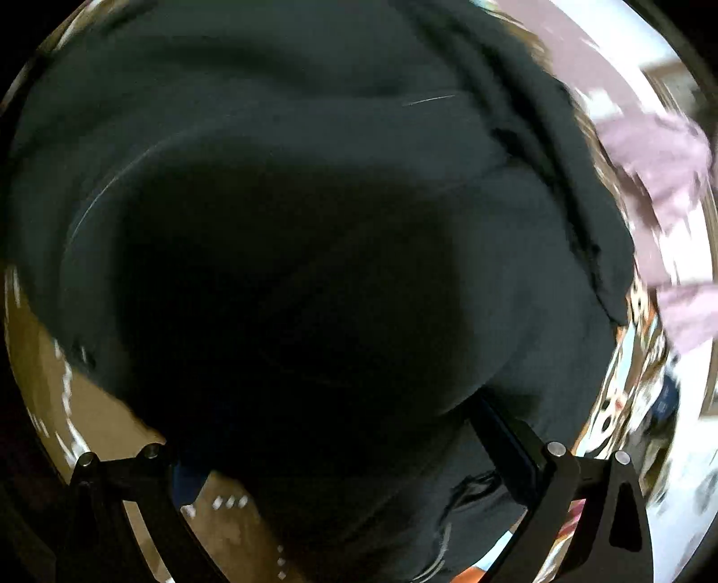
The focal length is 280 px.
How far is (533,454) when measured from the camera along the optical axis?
2.71 inches

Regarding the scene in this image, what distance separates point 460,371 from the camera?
0.371ft

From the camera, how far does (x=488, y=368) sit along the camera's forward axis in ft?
0.385

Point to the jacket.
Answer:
(313, 224)

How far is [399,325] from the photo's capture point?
0.365 feet

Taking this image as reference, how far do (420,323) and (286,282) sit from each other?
0.057m

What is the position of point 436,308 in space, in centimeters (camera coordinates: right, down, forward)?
(3.5, -0.1, 11.5)

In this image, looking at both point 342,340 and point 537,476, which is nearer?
point 537,476

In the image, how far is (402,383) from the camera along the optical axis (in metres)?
0.108

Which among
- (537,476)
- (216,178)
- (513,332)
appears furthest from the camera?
(513,332)

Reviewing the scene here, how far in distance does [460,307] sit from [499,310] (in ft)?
0.079

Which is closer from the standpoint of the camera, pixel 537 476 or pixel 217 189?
pixel 537 476

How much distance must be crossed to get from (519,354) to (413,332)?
0.065 metres

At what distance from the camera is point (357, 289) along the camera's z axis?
11.1cm

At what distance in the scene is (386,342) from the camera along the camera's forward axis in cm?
11.0

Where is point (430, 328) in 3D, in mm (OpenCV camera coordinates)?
(32, 8, 113)

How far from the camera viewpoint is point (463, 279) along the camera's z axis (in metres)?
0.121

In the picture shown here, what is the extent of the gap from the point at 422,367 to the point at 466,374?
2.2 cm
